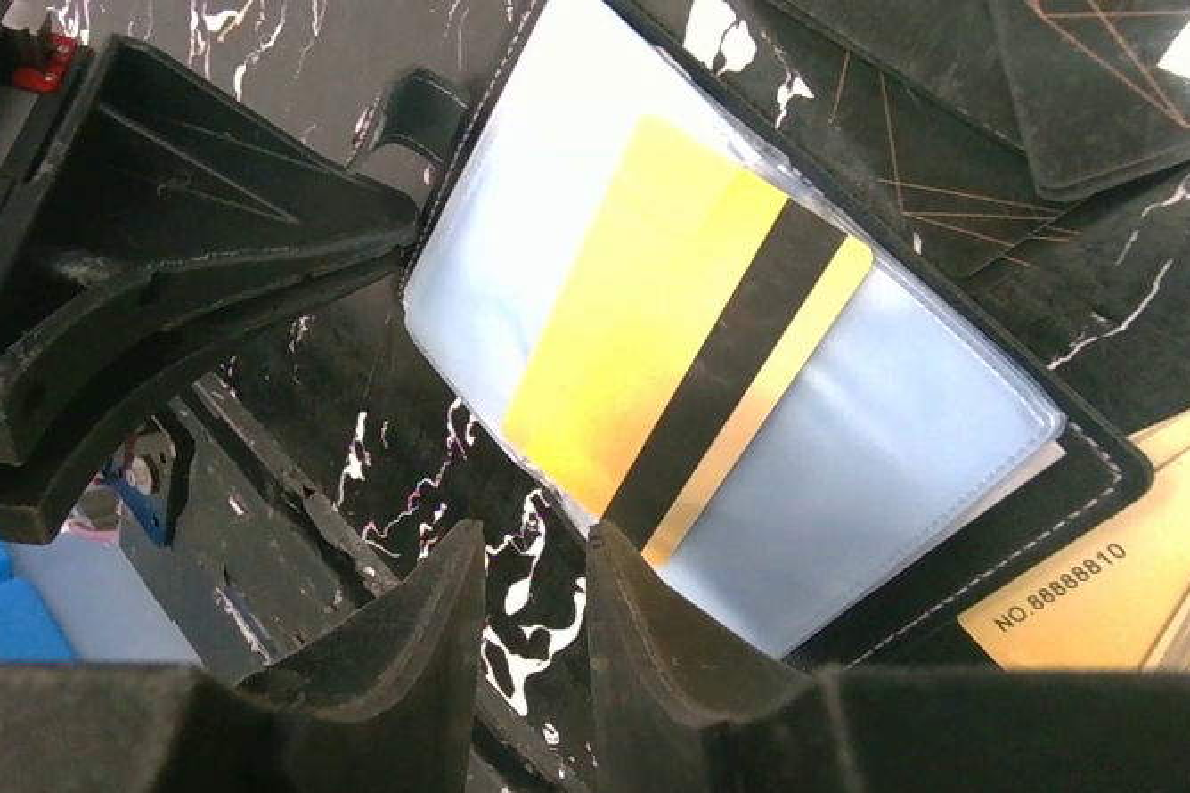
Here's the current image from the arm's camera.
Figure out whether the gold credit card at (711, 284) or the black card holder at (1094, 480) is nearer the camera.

The black card holder

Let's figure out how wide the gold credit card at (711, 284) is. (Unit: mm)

Approx. 54 millimeters

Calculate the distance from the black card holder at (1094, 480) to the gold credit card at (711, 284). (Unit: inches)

Approx. 2.9 inches

